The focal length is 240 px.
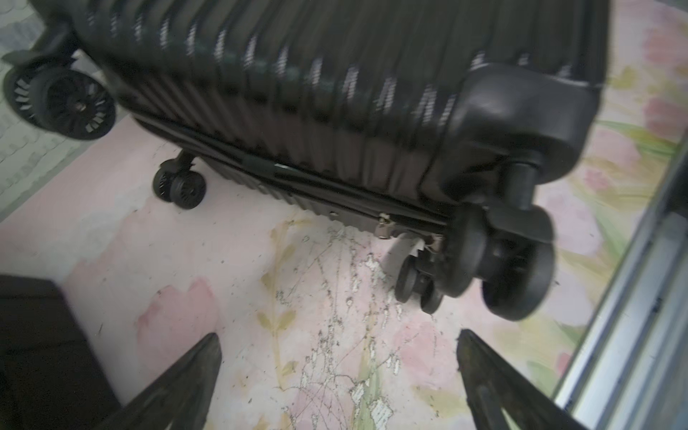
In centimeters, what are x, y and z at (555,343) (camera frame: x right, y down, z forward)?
(24.6, 14.3, 27.5)

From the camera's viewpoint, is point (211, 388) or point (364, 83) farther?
point (364, 83)

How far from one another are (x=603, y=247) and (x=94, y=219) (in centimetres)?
70.1

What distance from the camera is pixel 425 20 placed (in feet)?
0.40

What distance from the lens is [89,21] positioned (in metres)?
0.15

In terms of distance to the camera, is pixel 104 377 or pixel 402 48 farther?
pixel 104 377

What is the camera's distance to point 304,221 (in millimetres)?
336

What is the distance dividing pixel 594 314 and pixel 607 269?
0.06 metres

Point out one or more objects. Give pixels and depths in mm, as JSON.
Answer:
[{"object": "wheels", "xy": [514, 260], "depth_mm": 111}]

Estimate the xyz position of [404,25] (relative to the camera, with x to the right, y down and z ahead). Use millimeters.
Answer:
(33, -88, 123)

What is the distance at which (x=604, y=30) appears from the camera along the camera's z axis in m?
0.11

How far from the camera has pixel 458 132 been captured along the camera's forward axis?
11.3cm

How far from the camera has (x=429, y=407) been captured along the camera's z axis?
0.868ft

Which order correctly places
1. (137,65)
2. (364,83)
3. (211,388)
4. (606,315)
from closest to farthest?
1. (211,388)
2. (364,83)
3. (137,65)
4. (606,315)

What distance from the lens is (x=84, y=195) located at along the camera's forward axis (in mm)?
373

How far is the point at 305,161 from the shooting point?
0.572 feet

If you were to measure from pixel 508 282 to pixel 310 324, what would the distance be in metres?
0.24

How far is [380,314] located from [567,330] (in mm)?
214
